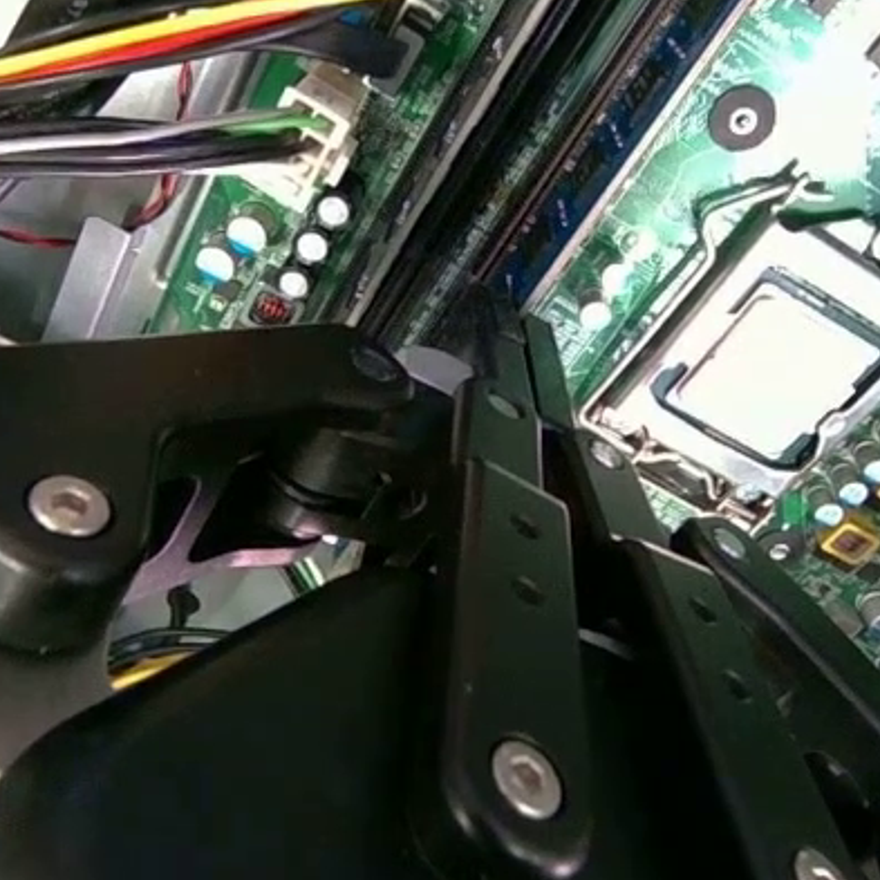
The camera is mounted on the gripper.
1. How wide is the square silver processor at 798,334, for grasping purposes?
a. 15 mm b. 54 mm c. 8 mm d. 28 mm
b
